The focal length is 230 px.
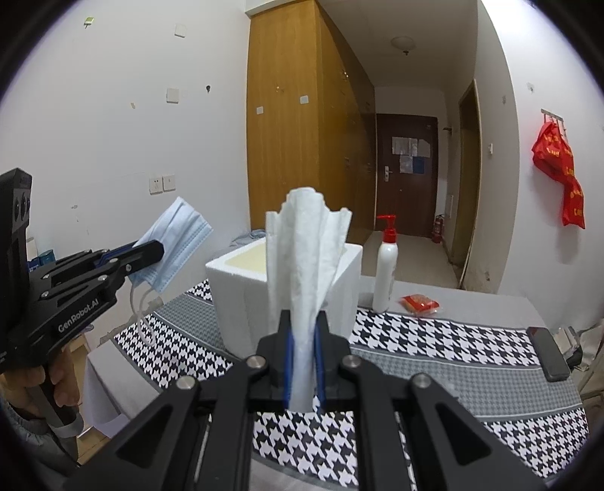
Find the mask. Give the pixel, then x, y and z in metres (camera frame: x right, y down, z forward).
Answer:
(176, 242), at (-0.113, -0.013, 0.185)

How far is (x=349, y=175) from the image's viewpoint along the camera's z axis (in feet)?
6.99

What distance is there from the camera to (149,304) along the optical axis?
1063 mm

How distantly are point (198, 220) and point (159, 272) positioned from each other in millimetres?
62

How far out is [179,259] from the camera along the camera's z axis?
0.19 meters

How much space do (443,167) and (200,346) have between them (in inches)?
154.86

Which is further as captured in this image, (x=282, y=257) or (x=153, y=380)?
(x=153, y=380)

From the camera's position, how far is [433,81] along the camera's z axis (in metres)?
2.25

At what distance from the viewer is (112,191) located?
78.2 centimetres

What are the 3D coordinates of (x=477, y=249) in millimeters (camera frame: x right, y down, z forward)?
(1477, -62, 1539)

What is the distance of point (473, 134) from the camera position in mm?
1777

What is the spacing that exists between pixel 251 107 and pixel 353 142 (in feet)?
3.72

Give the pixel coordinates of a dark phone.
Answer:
[547,349]

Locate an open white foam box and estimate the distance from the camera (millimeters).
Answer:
(242, 280), 269 millimeters

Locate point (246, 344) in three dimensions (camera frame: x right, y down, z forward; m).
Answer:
(-0.081, 0.126, 0.313)

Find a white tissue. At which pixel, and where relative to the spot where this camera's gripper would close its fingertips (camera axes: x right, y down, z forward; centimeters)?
(306,249), offset (0.1, -4.0, -1.5)

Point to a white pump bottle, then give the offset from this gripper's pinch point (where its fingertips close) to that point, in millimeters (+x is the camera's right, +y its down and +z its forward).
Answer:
(386,268), offset (159, -15, 291)

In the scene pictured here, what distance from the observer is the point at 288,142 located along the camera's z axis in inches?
56.95

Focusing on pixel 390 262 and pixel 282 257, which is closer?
pixel 282 257

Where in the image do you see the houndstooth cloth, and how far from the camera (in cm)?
(434, 332), 37.5 cm

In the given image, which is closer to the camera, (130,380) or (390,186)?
(130,380)

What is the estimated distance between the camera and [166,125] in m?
0.96

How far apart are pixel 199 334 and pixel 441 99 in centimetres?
424.3
